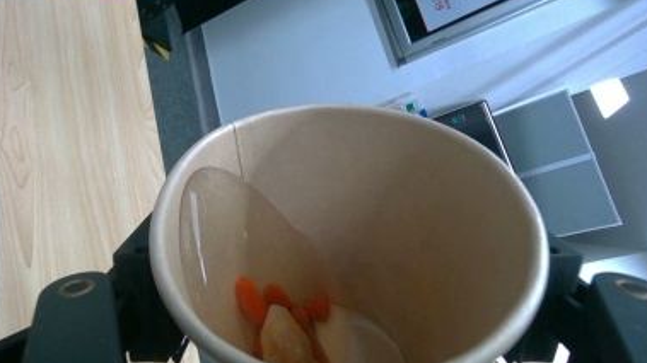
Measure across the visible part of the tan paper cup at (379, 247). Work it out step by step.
True size: about 7.1 cm
Edge pixels: (151, 247), (547, 247)
Size in the image = 547 - 151 = 396 px
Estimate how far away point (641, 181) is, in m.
1.897
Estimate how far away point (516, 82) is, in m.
1.562
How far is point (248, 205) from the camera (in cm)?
10.5
